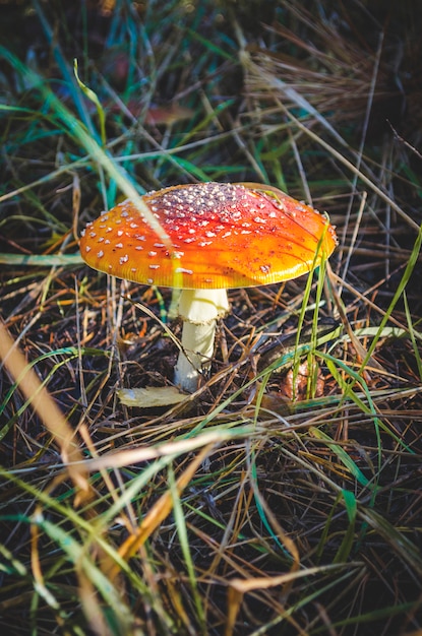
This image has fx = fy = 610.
Ranking the fly agaric mushroom at (208, 251) and the mushroom stem at (198, 333) by depth, the farther comes out as the mushroom stem.
Straight-line distance, the mushroom stem at (198, 333) to the fly agaric mushroom at (208, 251): 8 cm.
The camera's distance to the spot at pixel (29, 242) comes out to 44 cm.
Comparing how far the spot at pixel (369, 166) and the spot at pixel (35, 415) are from the camera, the farther is the spot at pixel (369, 166).
